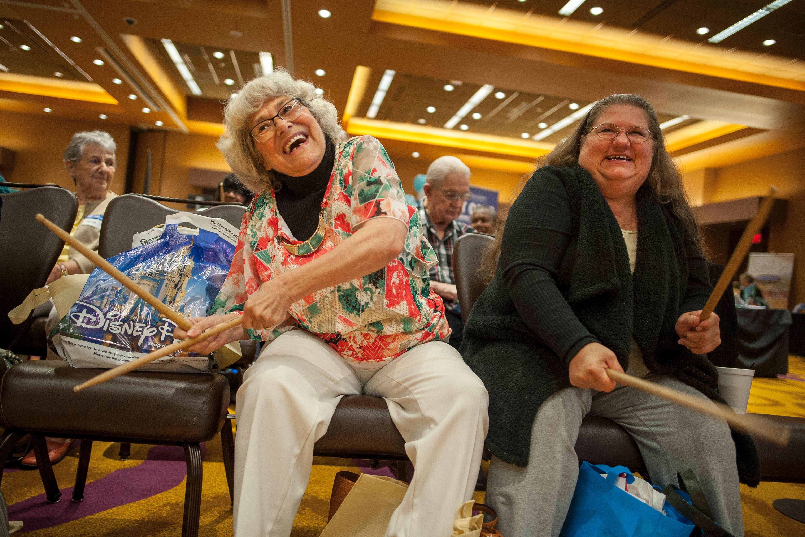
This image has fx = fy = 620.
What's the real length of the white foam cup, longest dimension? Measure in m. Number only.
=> 0.11
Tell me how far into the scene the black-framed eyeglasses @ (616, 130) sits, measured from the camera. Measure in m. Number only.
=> 1.44
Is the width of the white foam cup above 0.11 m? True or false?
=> False
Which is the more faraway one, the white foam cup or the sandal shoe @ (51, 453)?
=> sandal shoe
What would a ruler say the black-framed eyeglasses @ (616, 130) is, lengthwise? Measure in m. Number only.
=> 0.15
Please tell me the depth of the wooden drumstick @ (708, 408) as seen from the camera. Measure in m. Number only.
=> 0.99
